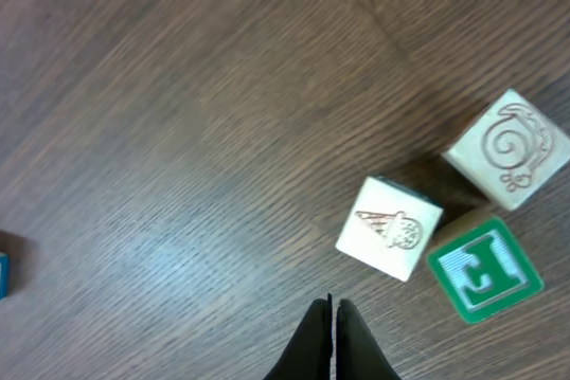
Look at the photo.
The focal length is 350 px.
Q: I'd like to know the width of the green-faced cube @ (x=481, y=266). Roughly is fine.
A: 3 cm.
